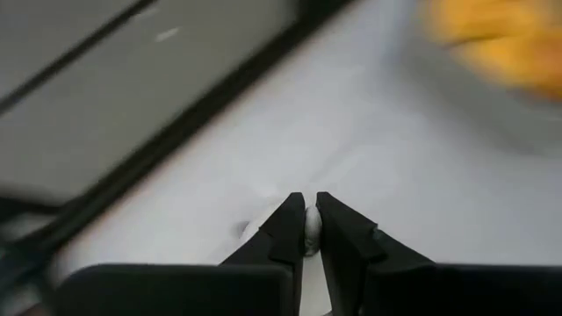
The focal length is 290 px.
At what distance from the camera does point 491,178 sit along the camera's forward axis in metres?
0.257

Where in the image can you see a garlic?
(309,239)

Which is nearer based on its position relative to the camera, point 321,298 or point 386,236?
point 386,236

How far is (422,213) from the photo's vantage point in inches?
9.89

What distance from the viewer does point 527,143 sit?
25.6 cm

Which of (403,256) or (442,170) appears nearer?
(403,256)

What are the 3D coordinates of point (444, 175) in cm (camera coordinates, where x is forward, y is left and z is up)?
(25.9, -14.8, -1.4)

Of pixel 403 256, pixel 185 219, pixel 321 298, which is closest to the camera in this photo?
pixel 403 256

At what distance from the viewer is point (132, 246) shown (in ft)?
0.825

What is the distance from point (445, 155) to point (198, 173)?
23.1 centimetres

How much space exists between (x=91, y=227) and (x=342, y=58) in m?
0.292

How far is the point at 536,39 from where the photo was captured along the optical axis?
0.242 metres

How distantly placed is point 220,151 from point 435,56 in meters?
0.218

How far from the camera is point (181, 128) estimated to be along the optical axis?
26.8 cm

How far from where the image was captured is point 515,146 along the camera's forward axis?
262 millimetres

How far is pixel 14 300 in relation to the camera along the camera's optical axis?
225 mm

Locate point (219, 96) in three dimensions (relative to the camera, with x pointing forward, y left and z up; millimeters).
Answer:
(274, 62, 61)

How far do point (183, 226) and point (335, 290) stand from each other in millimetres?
204
